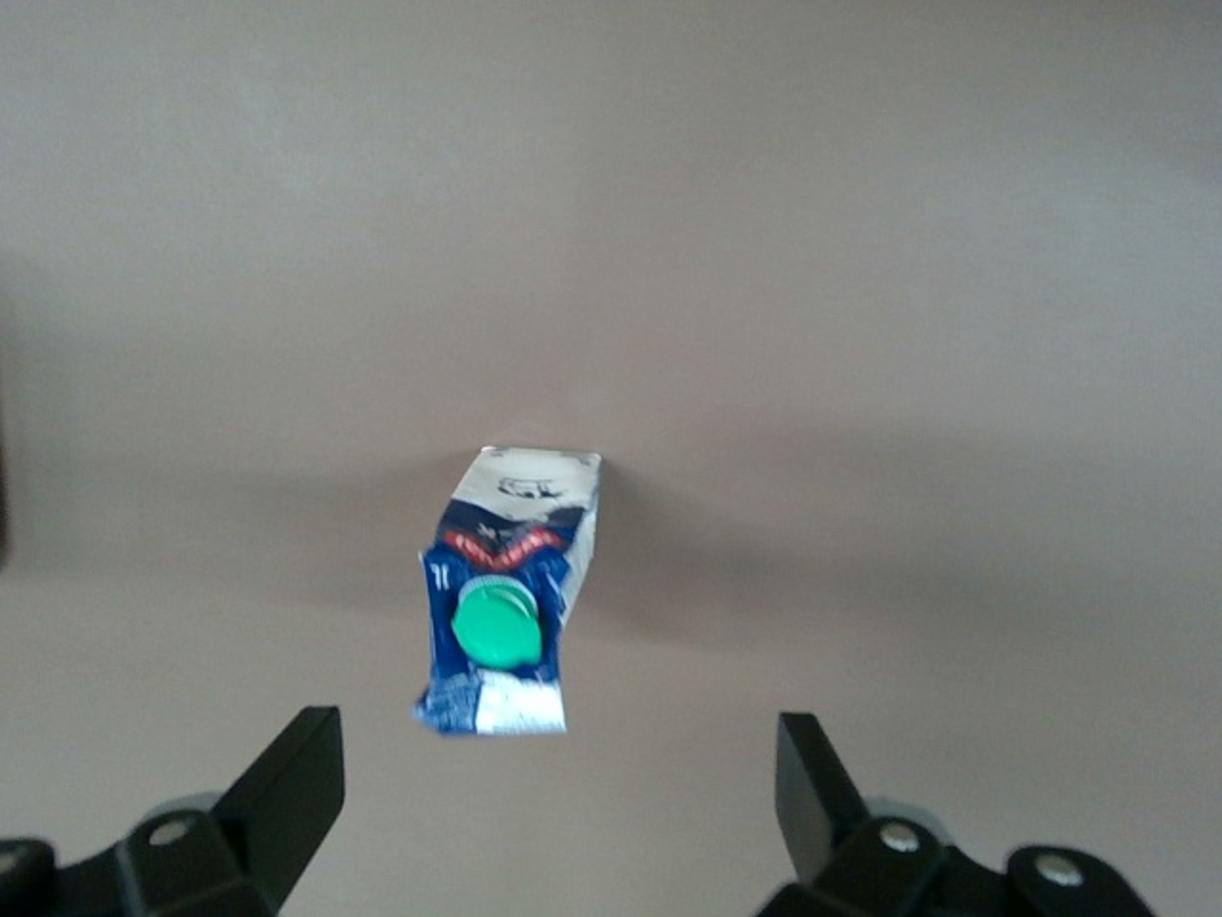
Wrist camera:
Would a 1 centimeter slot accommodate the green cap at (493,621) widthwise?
no
